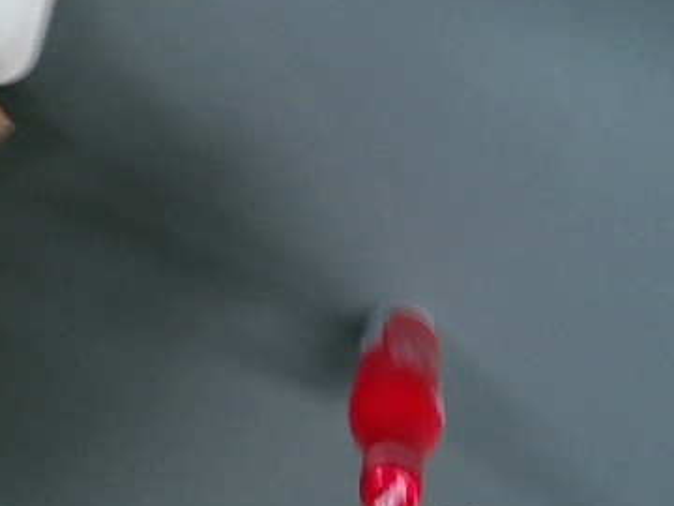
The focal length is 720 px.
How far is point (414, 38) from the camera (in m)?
0.44
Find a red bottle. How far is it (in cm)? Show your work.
Pixel: (397, 416)
Endpoints: (349, 416), (442, 416)
Size in the image = 442 - 349 = 93 px
Actual size: about 4.9 cm
Depth = focal length * actual size / size in the image = 720 * 4.9 / 93 = 37.9 cm
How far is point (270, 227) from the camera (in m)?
0.49
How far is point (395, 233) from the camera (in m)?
0.48
